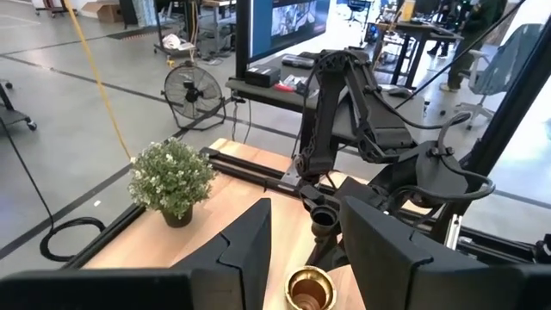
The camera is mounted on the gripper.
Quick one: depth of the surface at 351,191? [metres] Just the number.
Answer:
0.349
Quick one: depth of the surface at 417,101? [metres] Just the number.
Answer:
1.361
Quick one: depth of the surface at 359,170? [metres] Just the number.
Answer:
2.405
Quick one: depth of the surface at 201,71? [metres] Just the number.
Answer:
2.605
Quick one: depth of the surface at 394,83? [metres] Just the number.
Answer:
3.521
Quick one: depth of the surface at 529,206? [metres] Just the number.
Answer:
2.182
